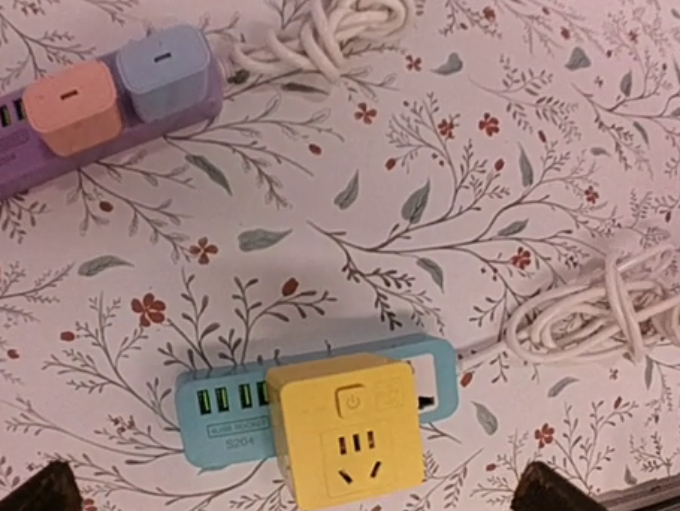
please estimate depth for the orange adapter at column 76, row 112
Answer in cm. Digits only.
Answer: 19.9
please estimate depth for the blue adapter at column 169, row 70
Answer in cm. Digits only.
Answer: 21.2
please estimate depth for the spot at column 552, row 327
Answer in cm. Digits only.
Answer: 34.6
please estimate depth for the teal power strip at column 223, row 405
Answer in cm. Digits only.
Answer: 25.1
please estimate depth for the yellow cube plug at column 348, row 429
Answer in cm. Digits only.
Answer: 20.8
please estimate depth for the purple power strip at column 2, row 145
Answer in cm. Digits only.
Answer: 22.5
